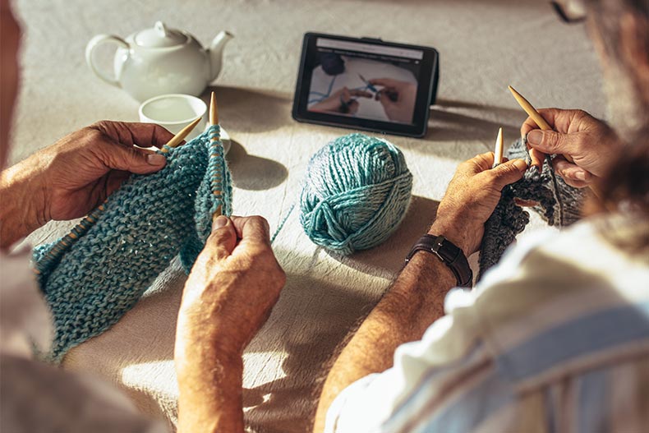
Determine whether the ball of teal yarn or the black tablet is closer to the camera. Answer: The ball of teal yarn
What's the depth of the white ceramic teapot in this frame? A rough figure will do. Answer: 5 ft
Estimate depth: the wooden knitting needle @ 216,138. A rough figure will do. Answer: 4 ft
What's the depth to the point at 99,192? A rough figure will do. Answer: 4 ft
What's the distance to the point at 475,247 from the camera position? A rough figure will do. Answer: 4 ft
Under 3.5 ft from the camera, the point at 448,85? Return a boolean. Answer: False
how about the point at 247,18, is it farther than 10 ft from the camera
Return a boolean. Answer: False
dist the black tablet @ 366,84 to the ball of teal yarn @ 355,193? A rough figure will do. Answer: 1 ft
